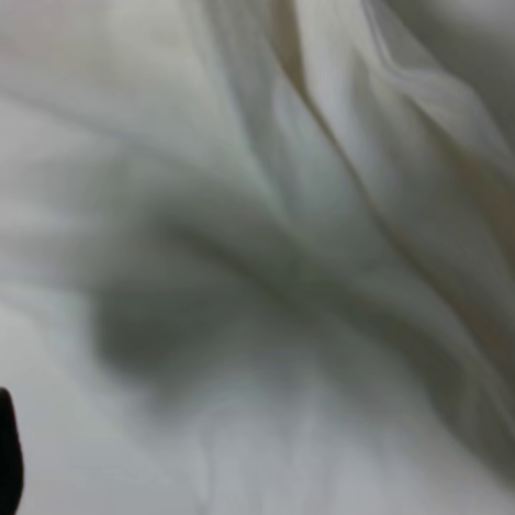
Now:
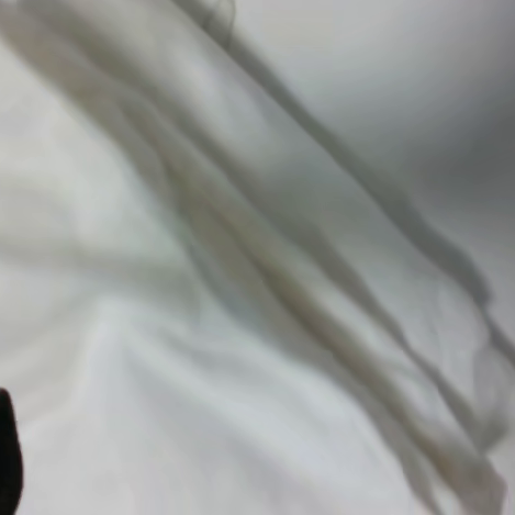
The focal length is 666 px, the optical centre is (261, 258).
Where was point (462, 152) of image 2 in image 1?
out of view
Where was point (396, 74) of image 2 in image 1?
out of view
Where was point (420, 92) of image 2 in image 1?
out of view
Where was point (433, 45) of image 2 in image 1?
out of view
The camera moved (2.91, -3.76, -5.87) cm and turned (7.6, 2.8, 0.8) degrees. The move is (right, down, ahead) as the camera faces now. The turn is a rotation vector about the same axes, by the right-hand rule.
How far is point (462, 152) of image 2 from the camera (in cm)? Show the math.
Match in image 1: out of view, so can't triangulate
Depth by eye ≈ 26.0 cm
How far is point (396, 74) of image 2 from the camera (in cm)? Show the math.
Match in image 1: out of view, so can't triangulate
Depth by eye ≈ 25.0 cm
